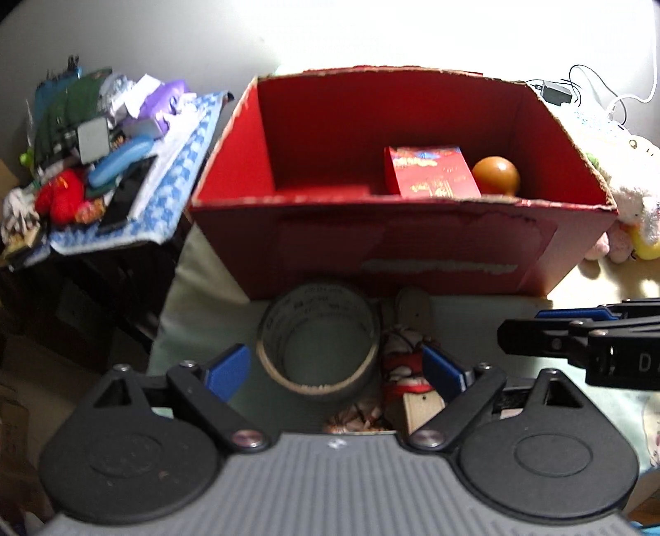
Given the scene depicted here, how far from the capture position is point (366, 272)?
0.225 metres

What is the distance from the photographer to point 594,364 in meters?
0.077

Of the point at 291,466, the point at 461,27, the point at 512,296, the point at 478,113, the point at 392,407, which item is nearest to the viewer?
the point at 291,466

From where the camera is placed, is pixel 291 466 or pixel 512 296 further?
pixel 512 296

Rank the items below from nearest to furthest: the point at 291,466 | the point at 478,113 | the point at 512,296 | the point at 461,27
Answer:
the point at 291,466
the point at 512,296
the point at 478,113
the point at 461,27

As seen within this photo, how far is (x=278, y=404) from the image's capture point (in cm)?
23.2

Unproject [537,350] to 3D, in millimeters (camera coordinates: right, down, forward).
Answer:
(94, 36, 120)

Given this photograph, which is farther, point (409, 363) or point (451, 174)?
point (451, 174)

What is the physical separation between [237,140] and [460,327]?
9.90 inches

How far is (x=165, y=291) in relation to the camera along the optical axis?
87.4 centimetres

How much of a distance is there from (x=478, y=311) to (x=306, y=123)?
266 millimetres

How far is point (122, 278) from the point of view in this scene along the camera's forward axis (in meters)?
0.794

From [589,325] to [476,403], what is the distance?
0.068m

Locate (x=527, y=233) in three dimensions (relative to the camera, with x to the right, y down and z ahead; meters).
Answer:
(0.125, -0.027, 0.174)

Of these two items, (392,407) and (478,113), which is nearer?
(392,407)

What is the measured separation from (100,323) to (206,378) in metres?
1.381

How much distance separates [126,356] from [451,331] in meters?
1.367

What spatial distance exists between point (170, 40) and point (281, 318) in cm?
74.5

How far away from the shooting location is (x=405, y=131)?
31.8cm

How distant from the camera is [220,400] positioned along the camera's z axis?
0.076m

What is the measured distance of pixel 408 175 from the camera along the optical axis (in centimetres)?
28.7

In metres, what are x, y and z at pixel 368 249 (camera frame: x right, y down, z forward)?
(0.020, -0.016, 0.200)

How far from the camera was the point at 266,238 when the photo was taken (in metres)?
0.195
